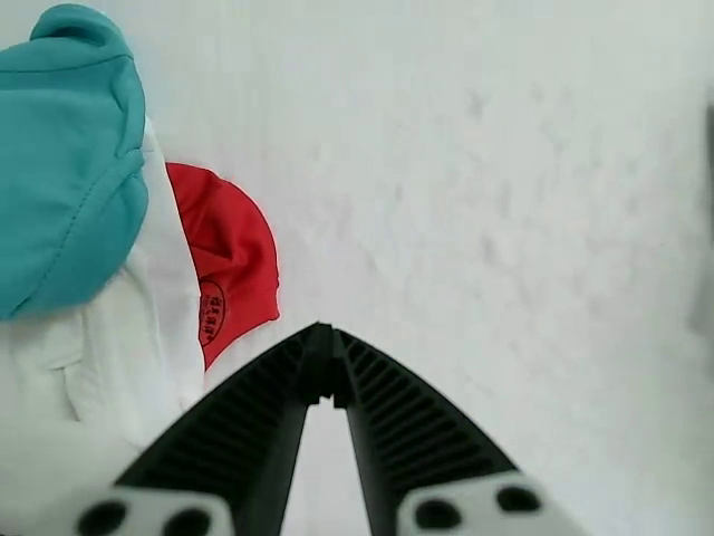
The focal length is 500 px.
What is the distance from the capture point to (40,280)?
173mm

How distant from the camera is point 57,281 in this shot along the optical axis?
0.180 metres

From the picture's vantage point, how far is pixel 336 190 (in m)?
0.245

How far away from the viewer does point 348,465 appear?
0.788 feet

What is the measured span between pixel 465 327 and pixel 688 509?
12.8cm

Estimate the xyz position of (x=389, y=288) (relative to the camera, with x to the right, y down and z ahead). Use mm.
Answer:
(16, 9, 242)

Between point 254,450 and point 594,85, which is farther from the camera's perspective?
point 594,85

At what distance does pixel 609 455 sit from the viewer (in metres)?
0.231

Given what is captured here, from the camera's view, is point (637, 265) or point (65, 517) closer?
point (65, 517)

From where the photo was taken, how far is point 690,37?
23.4 cm

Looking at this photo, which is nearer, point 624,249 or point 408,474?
point 408,474

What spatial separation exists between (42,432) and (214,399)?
0.452ft

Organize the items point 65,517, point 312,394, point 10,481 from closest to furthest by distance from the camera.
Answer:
point 65,517, point 312,394, point 10,481

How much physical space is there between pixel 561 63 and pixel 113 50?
0.205 m

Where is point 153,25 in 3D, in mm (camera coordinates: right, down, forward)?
(-103, -124, 258)

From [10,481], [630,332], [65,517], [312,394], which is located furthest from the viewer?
[630,332]

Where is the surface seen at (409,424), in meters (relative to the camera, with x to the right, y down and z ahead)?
(0.010, 0.029, 0.094)

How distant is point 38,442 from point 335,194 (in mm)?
160

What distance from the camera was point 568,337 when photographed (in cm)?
23.4

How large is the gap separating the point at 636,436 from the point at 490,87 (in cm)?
17.4

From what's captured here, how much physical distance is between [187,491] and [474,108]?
21.3 centimetres

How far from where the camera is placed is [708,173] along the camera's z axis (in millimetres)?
231

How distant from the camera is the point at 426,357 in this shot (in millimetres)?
239
